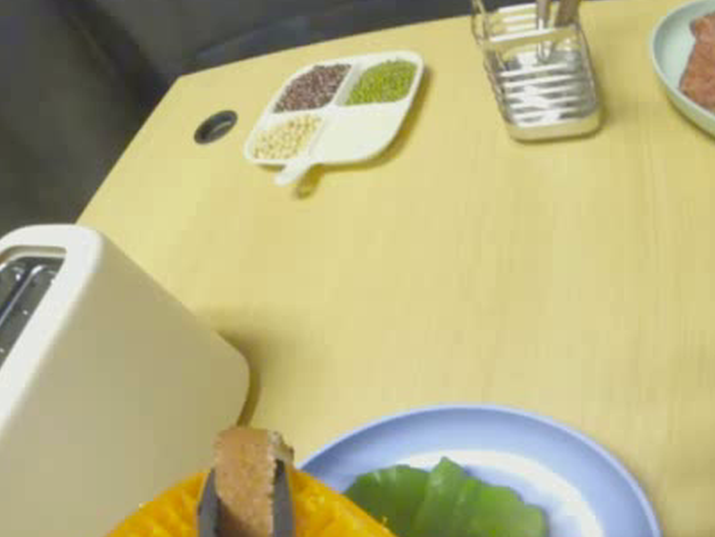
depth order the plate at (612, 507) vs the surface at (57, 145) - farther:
the surface at (57, 145)
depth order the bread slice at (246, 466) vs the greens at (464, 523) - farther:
the greens
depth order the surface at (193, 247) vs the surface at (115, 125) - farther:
the surface at (115, 125)
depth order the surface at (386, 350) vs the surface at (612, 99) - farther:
the surface at (612, 99)
